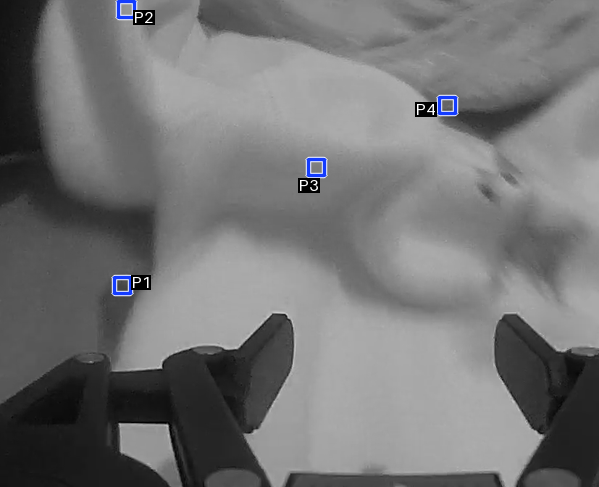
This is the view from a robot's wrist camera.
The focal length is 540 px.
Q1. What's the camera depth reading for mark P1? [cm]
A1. Looking through the camera, mark P1 is about 25.5 cm away.

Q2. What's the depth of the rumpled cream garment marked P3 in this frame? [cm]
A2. In camera coordinates, the rumpled cream garment marked P3 has a depth of 24.7 cm.

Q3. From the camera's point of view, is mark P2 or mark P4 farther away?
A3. Ranking mark P4 and mark P2 by depth, the farther comes out as mark P4.

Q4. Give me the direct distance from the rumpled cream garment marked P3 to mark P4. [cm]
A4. Straight-line distance, the rumpled cream garment marked P3 to mark P4: 25.5 cm.

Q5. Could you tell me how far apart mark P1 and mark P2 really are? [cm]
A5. Taking depth into account, mark P1 and mark P2 are 13.1 cm apart.

